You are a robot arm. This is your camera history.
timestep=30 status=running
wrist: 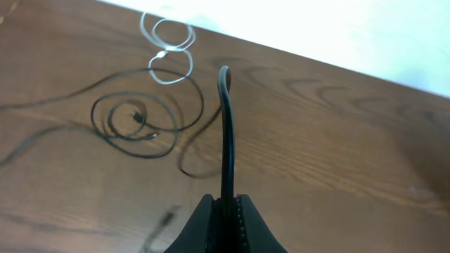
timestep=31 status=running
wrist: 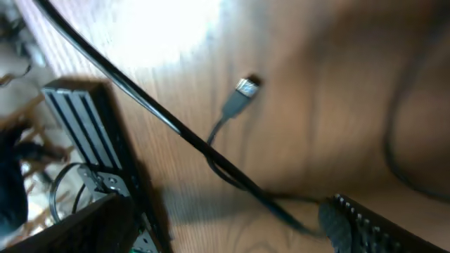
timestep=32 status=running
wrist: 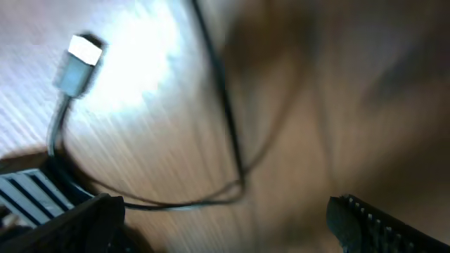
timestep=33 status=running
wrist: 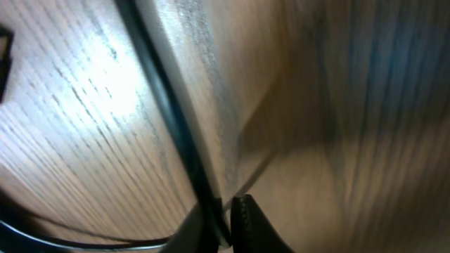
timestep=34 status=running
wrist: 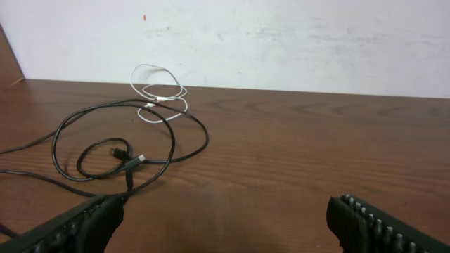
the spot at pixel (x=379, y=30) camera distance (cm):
53.0
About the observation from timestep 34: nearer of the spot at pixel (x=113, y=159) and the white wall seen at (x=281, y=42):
spot at pixel (x=113, y=159)
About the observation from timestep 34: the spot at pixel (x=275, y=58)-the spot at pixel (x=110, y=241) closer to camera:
spot at pixel (x=110, y=241)
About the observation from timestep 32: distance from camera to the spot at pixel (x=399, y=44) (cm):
11.9
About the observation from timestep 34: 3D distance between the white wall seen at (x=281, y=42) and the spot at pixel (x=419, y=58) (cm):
35.0
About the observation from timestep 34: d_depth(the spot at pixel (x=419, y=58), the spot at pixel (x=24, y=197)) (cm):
27.1
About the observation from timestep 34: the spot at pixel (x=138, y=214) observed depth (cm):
27.6
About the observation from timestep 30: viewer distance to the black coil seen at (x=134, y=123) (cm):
51.2
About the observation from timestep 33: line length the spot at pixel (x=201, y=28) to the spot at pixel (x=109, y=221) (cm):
13.6
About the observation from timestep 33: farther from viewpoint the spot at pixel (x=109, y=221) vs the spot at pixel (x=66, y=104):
spot at pixel (x=109, y=221)
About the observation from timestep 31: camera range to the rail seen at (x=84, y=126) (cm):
24.6
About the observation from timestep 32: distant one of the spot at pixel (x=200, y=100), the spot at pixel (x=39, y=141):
spot at pixel (x=39, y=141)
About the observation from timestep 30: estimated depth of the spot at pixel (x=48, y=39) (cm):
55.0
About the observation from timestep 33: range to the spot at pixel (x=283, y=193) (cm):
13.1
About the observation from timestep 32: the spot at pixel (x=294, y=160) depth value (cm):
16.7
